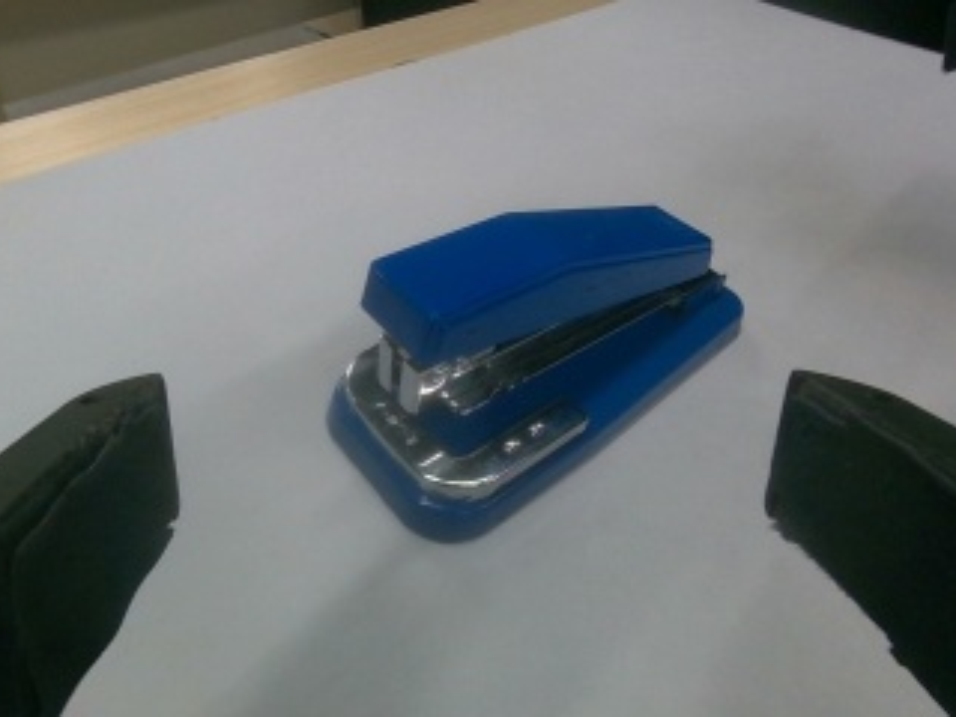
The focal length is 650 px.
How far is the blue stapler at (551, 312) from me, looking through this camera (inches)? From the lens, the blue stapler at (551, 312) is about 6 in away.
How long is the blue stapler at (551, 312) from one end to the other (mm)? Judging from the image, the blue stapler at (551, 312) is about 115 mm long.
